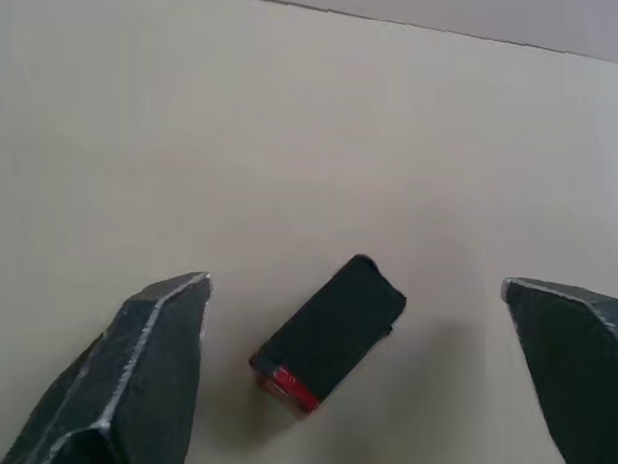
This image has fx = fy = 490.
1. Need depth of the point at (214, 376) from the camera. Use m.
Approximately 0.101 m.
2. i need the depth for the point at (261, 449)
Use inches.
About 3.8 in from the camera.
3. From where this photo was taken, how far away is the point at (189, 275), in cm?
Roughly 9.4 cm.
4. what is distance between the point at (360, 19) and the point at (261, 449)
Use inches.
approx 4.9 in
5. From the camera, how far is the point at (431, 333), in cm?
It's 10.8 cm away.
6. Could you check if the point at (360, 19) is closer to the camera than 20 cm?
yes
